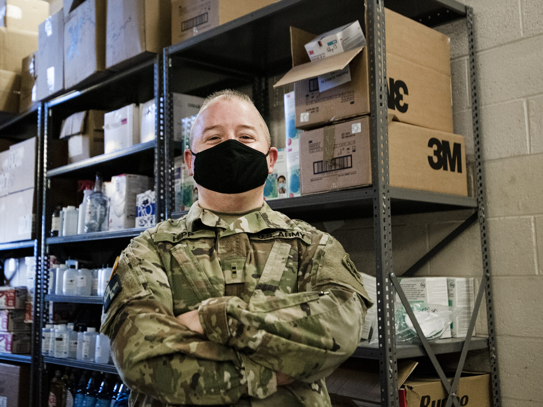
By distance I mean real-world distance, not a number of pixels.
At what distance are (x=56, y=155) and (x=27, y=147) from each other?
8.2 inches

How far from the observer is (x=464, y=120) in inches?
96.2

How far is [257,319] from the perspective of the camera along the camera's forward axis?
1.35 metres

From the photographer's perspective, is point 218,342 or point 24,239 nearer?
point 218,342

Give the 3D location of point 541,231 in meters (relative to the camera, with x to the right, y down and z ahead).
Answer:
(0.91, 0.10, 2.24)

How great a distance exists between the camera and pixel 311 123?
7.09 ft

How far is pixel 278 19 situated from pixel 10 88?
217 cm

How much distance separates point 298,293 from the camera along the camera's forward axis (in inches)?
57.5

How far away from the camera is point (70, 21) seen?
317cm

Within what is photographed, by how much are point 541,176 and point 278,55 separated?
48.5 inches

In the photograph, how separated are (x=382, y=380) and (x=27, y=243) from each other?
2442mm

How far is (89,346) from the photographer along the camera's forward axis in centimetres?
304

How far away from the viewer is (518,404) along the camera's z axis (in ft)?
7.43

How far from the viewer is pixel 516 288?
2.29 m

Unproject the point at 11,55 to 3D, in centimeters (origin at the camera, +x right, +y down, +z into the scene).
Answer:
(-167, -96, 393)

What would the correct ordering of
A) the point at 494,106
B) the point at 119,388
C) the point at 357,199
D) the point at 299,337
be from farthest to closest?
the point at 119,388 → the point at 494,106 → the point at 357,199 → the point at 299,337

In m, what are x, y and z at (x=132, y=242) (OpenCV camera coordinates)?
(-0.36, 0.10, 1.61)

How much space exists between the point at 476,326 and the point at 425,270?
10.9 inches

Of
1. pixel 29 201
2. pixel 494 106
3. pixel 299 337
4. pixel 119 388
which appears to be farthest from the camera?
pixel 29 201

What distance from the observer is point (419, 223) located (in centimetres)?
253

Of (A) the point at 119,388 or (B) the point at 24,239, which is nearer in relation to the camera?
(A) the point at 119,388

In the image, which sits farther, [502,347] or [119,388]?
[119,388]

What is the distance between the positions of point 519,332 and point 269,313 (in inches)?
49.6
